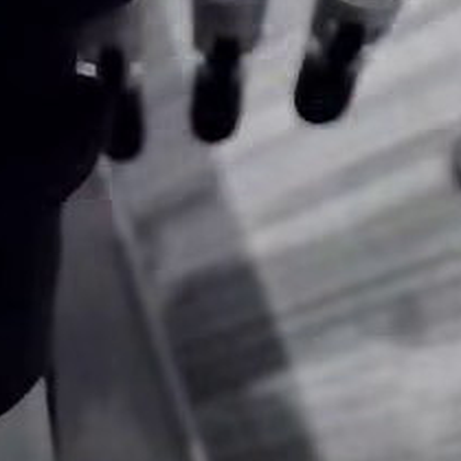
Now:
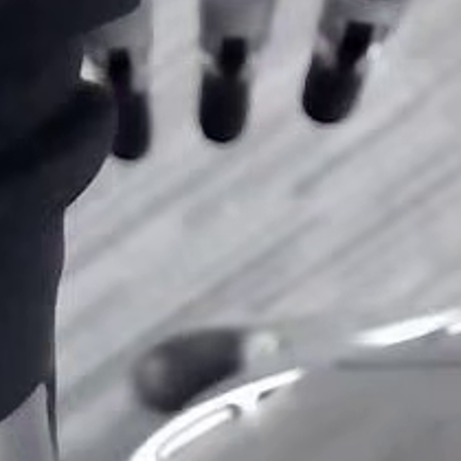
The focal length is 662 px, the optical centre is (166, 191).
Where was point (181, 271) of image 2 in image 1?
out of view
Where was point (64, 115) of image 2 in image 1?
on the gripper
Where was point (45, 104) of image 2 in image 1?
on the gripper
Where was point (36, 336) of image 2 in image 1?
on the gripper
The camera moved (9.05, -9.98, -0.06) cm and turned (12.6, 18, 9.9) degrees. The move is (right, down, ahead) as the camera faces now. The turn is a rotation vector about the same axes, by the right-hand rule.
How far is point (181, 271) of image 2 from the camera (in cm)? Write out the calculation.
Match in image 1: out of view, so can't triangulate
Estimated depth ≈ 60.1 cm
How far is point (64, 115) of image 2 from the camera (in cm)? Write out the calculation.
Match in image 1: it moves with the camera, so can't triangulate
Estimated depth ≈ 6.4 cm
